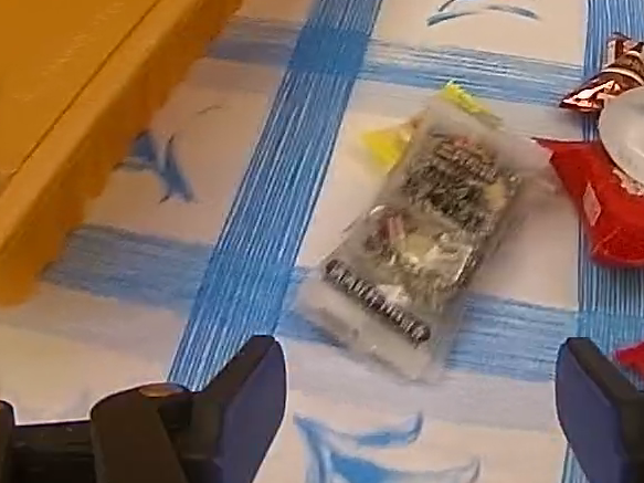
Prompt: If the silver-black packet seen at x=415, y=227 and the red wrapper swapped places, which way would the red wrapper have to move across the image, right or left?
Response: left

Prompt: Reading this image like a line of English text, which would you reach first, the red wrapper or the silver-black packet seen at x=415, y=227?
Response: the silver-black packet

